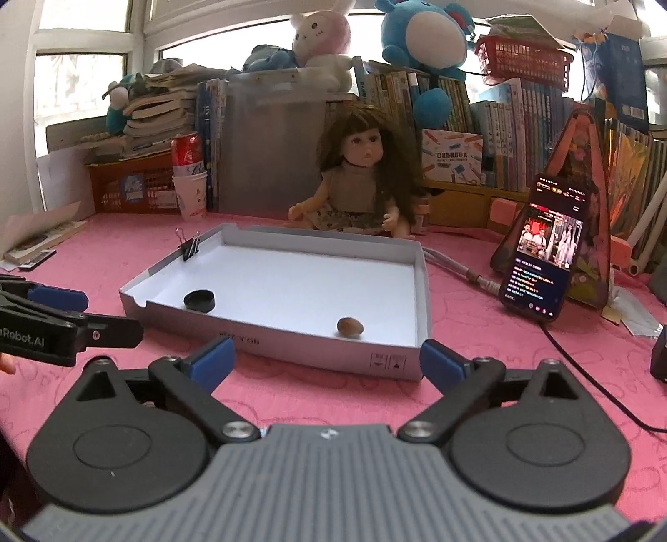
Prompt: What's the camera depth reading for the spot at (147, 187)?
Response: The camera depth at the spot at (147, 187) is 662 mm.

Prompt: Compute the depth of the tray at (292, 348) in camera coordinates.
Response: The camera depth at the tray at (292, 348) is 239 mm.

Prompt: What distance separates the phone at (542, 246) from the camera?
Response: The camera sees the phone at (542, 246) at a depth of 298 mm.

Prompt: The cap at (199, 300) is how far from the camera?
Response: Measured from the camera, the cap at (199, 300) is 312 mm away.

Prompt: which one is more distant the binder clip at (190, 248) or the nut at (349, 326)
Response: Comparing the binder clip at (190, 248) with the nut at (349, 326), the object at greater depth is the binder clip.

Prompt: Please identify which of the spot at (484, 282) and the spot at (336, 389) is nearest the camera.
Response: For the spot at (484, 282) versus the spot at (336, 389), closer to the camera is the spot at (336, 389).

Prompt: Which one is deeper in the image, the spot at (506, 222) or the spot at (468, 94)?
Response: As for the spot at (468, 94) and the spot at (506, 222), the farther away is the spot at (468, 94).

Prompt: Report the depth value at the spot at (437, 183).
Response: The spot at (437, 183) lies at roughly 543 mm from the camera.

